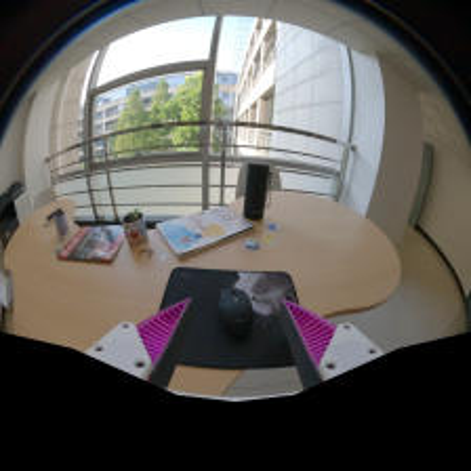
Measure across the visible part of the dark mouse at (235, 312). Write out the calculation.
Actual span ~ 6.1 cm
Edge pixels: (219, 312), (253, 312)
Apparent span = 253 - 219 = 34 px
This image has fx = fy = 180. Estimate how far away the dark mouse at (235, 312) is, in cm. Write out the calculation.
Depth = focal length * actual span / apparent span = 180 * 6.1 / 34 = 32.3 cm
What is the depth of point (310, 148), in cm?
171.8
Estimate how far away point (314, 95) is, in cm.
197.6
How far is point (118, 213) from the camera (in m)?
1.899
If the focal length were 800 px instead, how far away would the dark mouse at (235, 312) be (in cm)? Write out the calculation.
Depth = focal length * actual span / apparent span = 800 * 6.1 / 34 = 143.5 cm
